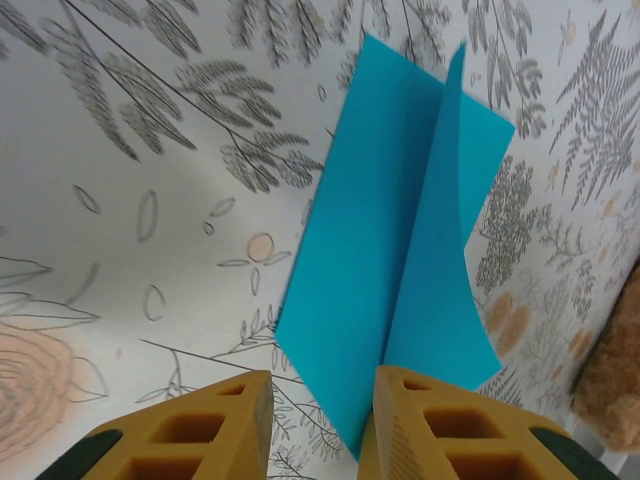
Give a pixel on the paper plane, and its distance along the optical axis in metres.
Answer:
[390, 251], 0.155 metres

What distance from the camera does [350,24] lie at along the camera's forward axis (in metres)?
0.11

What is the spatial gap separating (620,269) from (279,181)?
438 millimetres

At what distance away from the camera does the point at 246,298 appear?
12.4cm

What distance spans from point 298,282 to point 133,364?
0.06 m

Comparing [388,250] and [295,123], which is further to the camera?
[388,250]

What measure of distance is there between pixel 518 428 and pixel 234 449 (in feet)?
0.15

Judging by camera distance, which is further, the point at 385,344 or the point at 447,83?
the point at 385,344

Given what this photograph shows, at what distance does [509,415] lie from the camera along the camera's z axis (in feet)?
0.22

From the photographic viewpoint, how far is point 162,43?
85 mm

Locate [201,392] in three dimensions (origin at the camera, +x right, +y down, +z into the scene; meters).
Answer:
(-0.023, 0.030, 0.078)

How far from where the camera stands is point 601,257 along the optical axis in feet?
1.13

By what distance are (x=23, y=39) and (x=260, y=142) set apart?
0.05 m

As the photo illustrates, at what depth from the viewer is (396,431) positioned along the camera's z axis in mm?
70

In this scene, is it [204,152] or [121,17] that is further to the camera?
[204,152]

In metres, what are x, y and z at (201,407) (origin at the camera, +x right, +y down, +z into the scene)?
(-0.021, 0.031, 0.072)

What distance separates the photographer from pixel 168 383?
0.388 feet

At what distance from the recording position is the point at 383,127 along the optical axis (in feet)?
0.43
